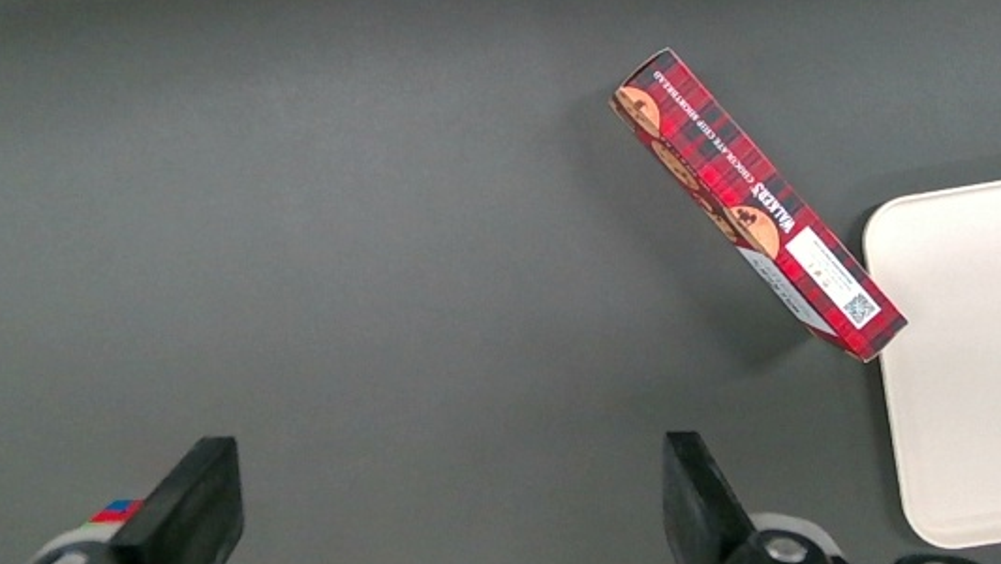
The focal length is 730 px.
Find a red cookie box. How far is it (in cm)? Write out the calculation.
Location: (757, 203)
Edges: (635, 70), (879, 348)
Apparent size = √((879 − 635)² + (348 − 70)²) = 370 px
Actual size ≈ 23.1 cm
Depth = focal length × actual size ÷ apparent size = 730 × 23.1 ÷ 370 = 45.6 cm
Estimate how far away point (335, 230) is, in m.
0.559
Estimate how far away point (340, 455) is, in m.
0.564
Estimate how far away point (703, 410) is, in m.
0.555
